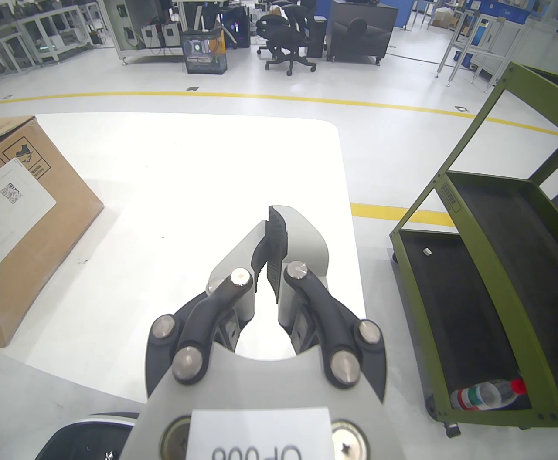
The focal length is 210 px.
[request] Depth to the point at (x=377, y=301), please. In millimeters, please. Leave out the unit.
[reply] 865
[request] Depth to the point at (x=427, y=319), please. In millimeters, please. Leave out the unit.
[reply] 699
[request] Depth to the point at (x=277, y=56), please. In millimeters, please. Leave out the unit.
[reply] 2497
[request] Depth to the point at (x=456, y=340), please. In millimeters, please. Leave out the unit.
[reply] 658
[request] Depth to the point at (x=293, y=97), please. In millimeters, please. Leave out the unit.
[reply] 2086
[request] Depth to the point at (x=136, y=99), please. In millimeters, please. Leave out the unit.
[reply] 2126
